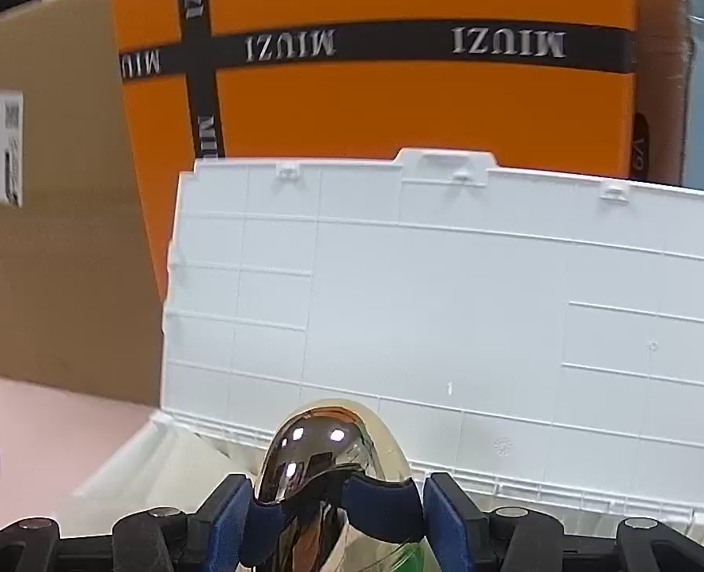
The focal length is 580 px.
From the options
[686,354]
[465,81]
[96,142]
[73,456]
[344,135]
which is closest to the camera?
[686,354]

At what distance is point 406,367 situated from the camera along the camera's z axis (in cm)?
19.4

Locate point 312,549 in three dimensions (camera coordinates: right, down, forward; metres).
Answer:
(-0.008, 0.057, 0.120)

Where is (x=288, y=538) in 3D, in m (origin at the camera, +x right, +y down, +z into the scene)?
(-0.014, 0.055, 0.120)

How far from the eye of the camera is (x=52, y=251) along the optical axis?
0.361 m

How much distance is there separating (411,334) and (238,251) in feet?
0.235

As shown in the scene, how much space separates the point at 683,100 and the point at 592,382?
0.114 meters

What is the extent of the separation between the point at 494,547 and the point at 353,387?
11.2 centimetres

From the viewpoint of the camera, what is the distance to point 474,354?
0.187 meters

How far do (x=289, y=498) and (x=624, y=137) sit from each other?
0.491 ft

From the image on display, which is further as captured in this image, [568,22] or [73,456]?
[73,456]

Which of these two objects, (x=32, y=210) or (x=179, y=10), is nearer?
(x=179, y=10)

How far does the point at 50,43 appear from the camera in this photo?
30.4cm

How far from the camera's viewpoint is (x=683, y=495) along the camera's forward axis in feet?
0.523

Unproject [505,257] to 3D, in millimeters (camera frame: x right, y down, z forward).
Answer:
(49, -10, 184)

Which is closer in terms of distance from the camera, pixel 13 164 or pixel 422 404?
pixel 422 404

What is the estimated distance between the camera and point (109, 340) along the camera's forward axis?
0.381 m

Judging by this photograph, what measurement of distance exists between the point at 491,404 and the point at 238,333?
0.095 metres

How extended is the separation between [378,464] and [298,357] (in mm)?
85

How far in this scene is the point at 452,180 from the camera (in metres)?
0.191

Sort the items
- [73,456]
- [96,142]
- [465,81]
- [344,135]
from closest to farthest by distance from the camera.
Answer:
[465,81] → [344,135] → [96,142] → [73,456]

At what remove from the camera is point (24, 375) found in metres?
0.432

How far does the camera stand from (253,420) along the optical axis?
0.697 ft
